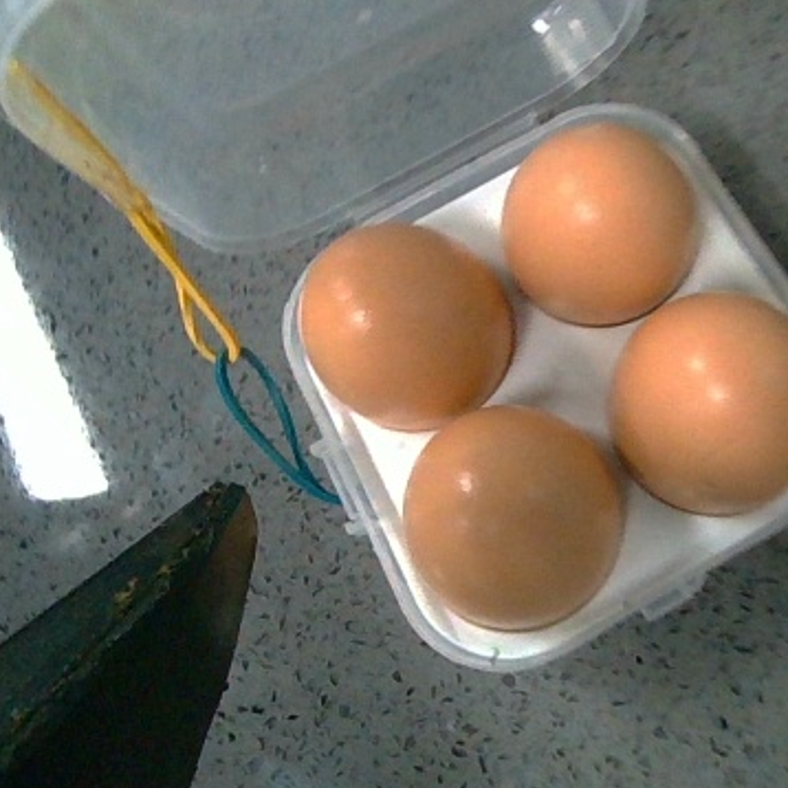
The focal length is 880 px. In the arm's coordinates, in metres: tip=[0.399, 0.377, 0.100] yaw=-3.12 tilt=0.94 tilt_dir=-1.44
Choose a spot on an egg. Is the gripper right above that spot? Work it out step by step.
Egg: at (513, 502)
Spot straight below the gripper: (612, 578)
Error right in the picture ≈ -0.016 m
Error up in the picture ≈ 0.011 m
Picture right, in the arm's axes = (cos(yaw), sin(yaw)) = (cos(-3.12), sin(-3.12)) = (-1.000, -0.022)
Picture up, in the arm's axes = (-sin(yaw), cos(yaw)) = (0.022, -1.000)
Move = error right × picture right + error up × picture up = -0.016 × (-1.000, -0.022) + 0.011 × (0.022, -1.000) = (0.016, -0.011) m
Goal = tip + move = (0.399, 0.377) + (0.016, -0.011) = (0.415, 0.366) m
Distance to move = √(0.016² + (-0.011)²) = 0.019 m
Lined up (within 0.02 m)? 0.019 < 0.02, so yes
